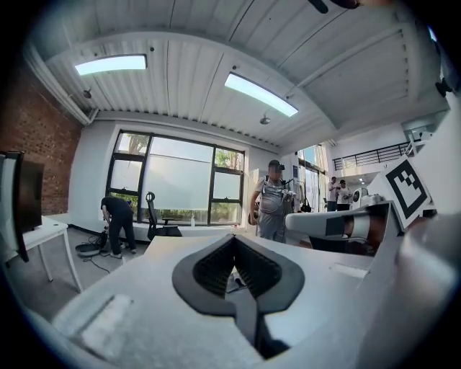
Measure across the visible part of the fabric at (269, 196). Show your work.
True size ≈ 31.8 cm
Edge pixels: (260, 196), (282, 196)
Size in the image = 282 - 260 = 22 px
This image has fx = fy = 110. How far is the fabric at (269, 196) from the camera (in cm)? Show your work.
Distance = focal length × true size / size in the image = 110 × 31.8 / 22 = 159.0 cm
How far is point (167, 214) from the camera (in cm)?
229.4
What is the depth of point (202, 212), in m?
2.635
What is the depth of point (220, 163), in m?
2.936
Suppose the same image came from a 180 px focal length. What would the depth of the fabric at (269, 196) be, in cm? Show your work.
Distance = focal length × true size / size in the image = 180 × 31.8 / 22 = 260.2 cm
